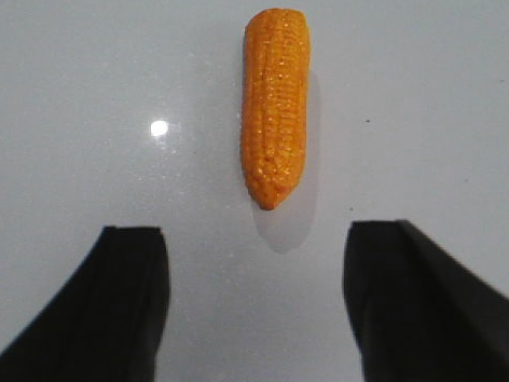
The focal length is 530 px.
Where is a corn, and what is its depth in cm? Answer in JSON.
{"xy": [276, 105], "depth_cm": 30.9}
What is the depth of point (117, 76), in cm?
36.9
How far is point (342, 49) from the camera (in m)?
0.381
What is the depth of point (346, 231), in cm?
30.7
